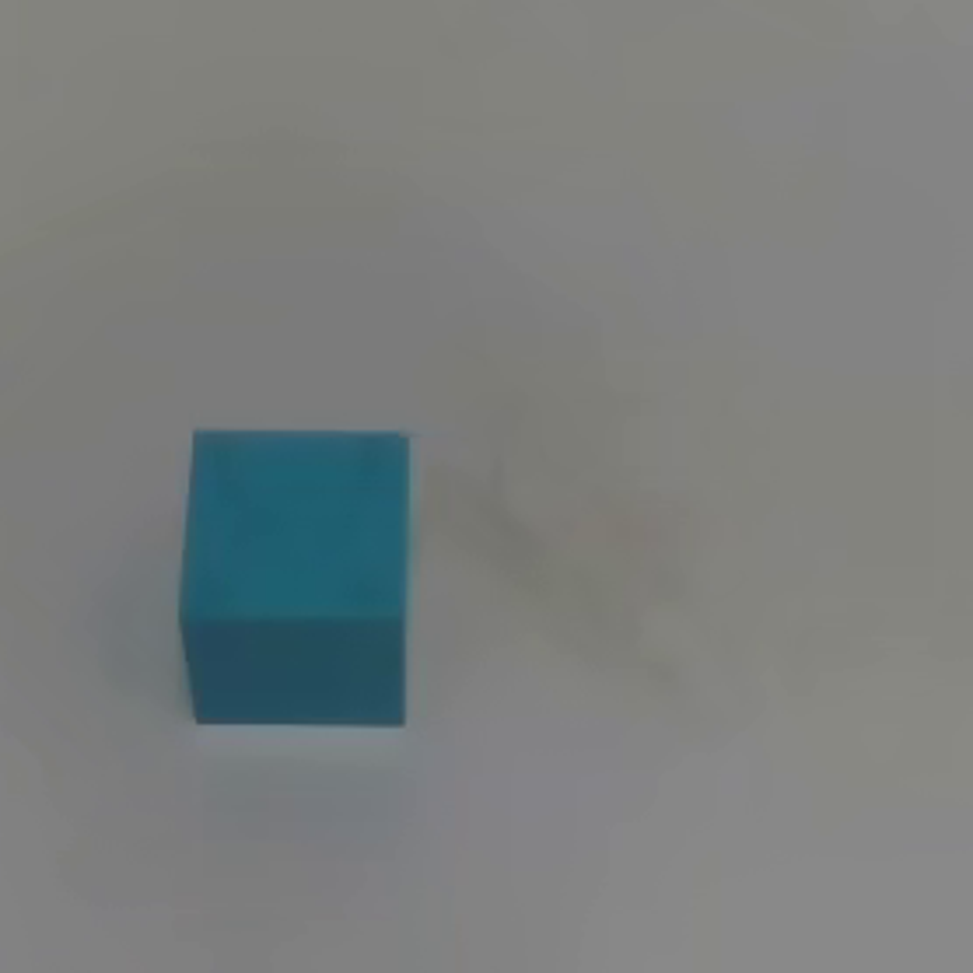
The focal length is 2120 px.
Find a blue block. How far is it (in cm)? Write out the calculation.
Pixel: (295, 565)
Edge pixels: (295, 432), (295, 722)
Apparent size = 722 - 432 = 290 px
Actual size: about 5.3 cm
Depth = focal length * actual size / apparent size = 2120 * 5.3 / 290 = 38.7 cm
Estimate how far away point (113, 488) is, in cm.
41.9
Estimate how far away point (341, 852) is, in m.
0.38
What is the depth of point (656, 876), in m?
0.38
